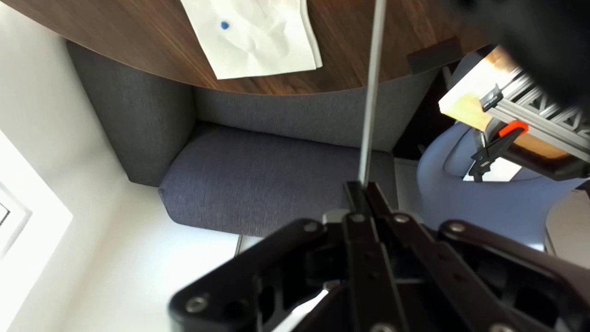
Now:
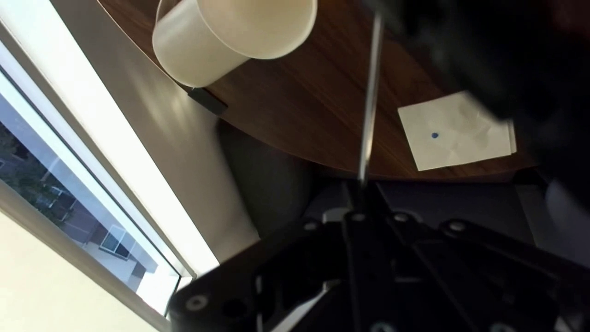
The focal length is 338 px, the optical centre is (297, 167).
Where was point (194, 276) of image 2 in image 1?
[29, 213]
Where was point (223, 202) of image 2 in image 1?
[72, 130]
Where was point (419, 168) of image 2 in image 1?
[218, 76]
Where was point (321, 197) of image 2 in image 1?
[198, 141]
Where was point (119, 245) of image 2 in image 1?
out of view
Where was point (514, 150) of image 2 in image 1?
[319, 63]
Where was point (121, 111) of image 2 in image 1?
out of view
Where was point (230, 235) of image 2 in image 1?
[81, 172]
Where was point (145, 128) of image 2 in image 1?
out of view
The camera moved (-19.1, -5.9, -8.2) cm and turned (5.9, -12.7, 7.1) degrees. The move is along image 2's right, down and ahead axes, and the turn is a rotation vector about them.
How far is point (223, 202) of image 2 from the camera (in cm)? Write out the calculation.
In image 1: (72, 130)
Lens distortion: small
Corrected for the turn = (72, 130) rotated by (-5.9, 12.7, -7.1) degrees = (167, 188)
Shift in x = 167 - 223 = -56 px
Pixels from centre = 167 - 297 = -130 px
Depth = (focal length * move right - pixels from centre * move ahead) / shift = (338 * (-19.1) - (-130) * (-8.2)) / (-56) = (-6455.8 - 1066) / (-56) = -7521.8 / (-56) = 134.3 cm
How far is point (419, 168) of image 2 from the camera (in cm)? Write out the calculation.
In image 1: (218, 76)
Lens distortion: small
Corrected for the turn = (218, 76) rotated by (-5.9, 12.7, -7.1) degrees = (287, 120)
Shift in x = 287 - 419 = -132 px
Pixels from centre = 287 - 297 = -10 px
Depth = (focal length * move right - pixels from centre * move ahead) / shift = (338 * (-19.1) - (-10) * (-8.2)) / (-132) = (-6455.8 - 82) / (-132) = -6537.8 / (-132) = 49.5 cm
